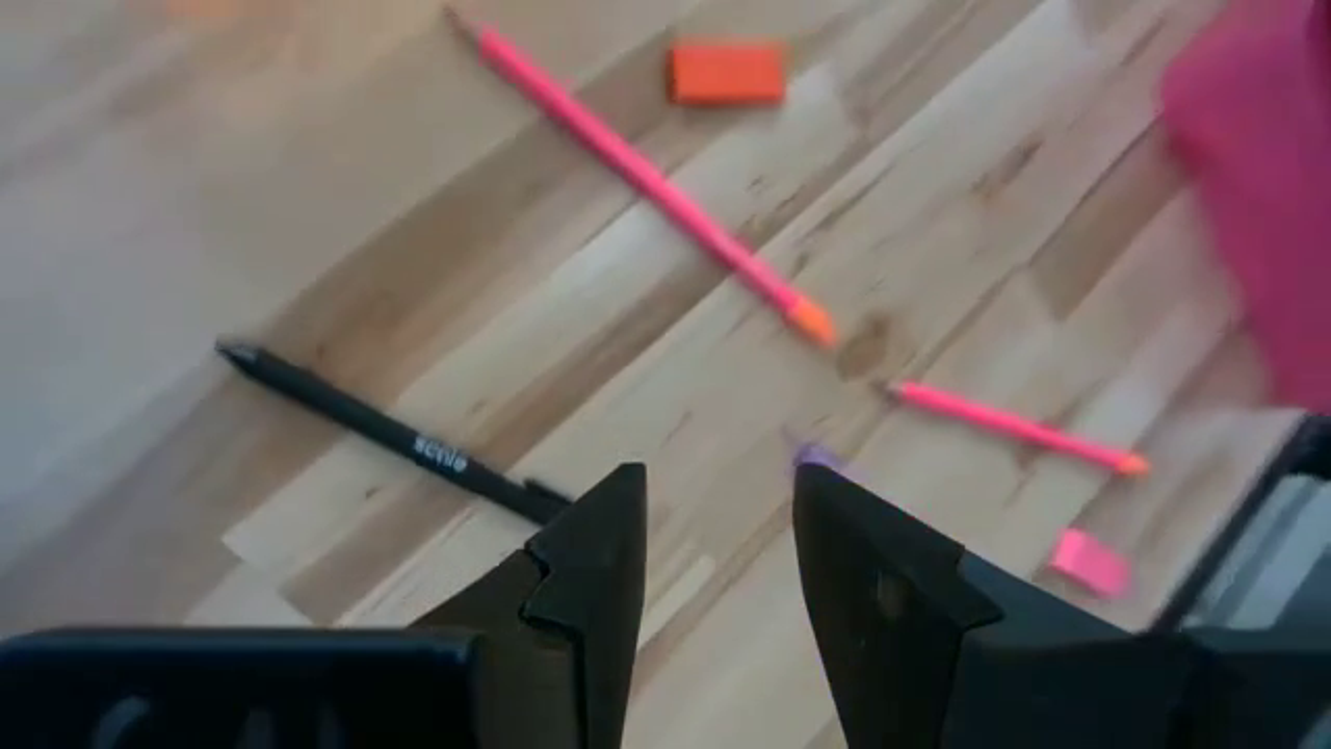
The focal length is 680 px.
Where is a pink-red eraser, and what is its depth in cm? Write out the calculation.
Position in the image: (726, 75)
Edge pixels: (725, 42), (725, 107)
Apparent size = 107 − 42 = 65 px
Actual size ≈ 2.3 cm
Distance from the camera = focal length × actual size ÷ apparent size = 680 × 2.3 ÷ 65 = 24.1 cm
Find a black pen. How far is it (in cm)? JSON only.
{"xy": [385, 425], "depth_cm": 21.7}
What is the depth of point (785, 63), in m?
0.27
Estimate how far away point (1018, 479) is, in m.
0.33
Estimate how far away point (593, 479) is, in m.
0.25
